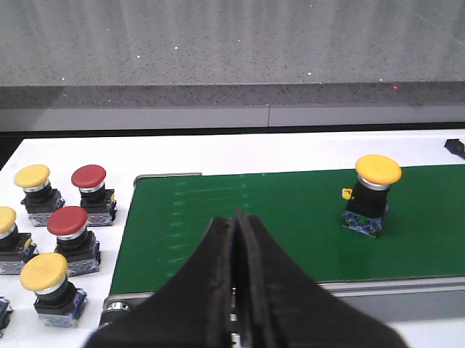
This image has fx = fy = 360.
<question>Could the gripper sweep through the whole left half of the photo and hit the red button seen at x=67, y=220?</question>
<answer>yes</answer>
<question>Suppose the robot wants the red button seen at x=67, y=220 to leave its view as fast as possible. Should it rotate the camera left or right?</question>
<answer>right</answer>
